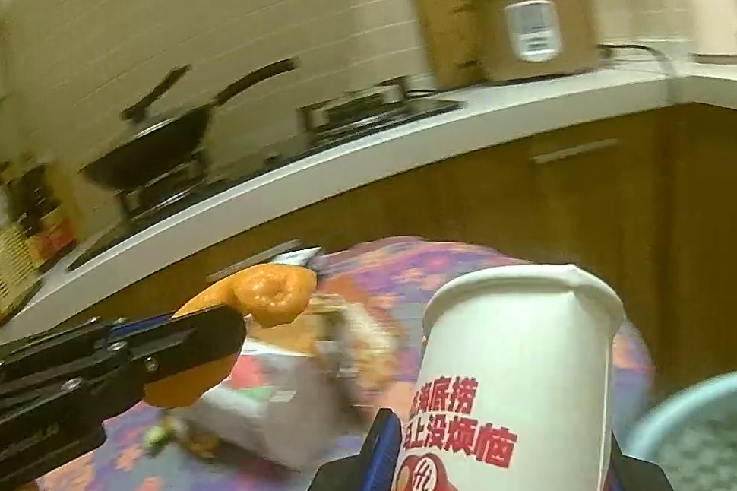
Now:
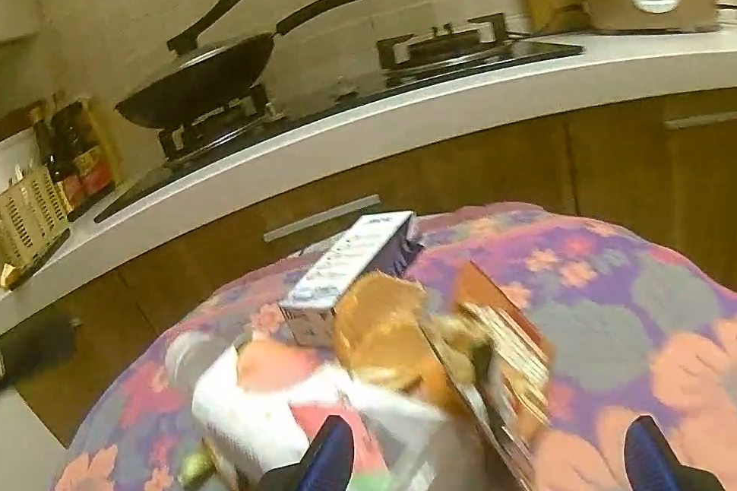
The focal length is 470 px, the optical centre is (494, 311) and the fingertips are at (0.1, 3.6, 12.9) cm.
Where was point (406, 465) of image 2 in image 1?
[276, 382]
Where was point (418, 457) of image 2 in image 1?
[284, 378]
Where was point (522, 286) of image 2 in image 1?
[393, 294]
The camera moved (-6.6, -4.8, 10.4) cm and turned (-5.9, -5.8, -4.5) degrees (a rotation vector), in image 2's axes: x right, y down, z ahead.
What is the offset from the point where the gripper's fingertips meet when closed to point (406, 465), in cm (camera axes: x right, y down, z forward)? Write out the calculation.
Match in image 1: (276, 382)
Lens distortion: large, but it has little effect on this depth
With the camera's turn undone = (276, 382) rotated by (5.9, 5.8, 4.5) degrees = (330, 317)
Disparity in y = 317 - 465 = -148 px
Pixels from centre = 317 - 311 = 6 px
Depth = (focal length * move down - pixels from centre * move ahead) / disparity = (470 * (-4.8) - 6 * 10.4) / (-148) = (-2256 - 62.4) / (-148) = -2318.4 / (-148) = 15.7 cm
Right of the camera ~ -3.1 cm
Down from the camera ~ 5.4 cm
Offset = (right, down, depth) - fingertips = (-3.1, 5.4, 15.7) - (0.1, 3.6, 12.9) = (-3.2, 1.8, 2.8) cm
Between the fingers? no
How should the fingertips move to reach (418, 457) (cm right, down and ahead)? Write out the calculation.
Match in image 1: (284, 378)
Lens distortion: large, but it has little effect on this depth
With the camera's turn undone = (284, 378) rotated by (5.9, 5.8, 4.5) degrees = (338, 313)
Disparity in y = 313 - 457 = -144 px
Pixels from centre = 313 - 311 = 2 px
Depth = (focal length * move down - pixels from centre * move ahead) / disparity = (470 * (-4.8) - 2 * 10.4) / (-144) = (-2256 - 20.8) / (-144) = -2276.8 / (-144) = 15.8 cm
Right of the camera ~ -2.7 cm
Down from the camera ~ 5.1 cm
Offset = (right, down, depth) - fingertips = (-2.7, 5.1, 15.8) - (0.1, 3.6, 12.9) = (-2.8, 1.5, 2.9) cm
Between the fingers? no
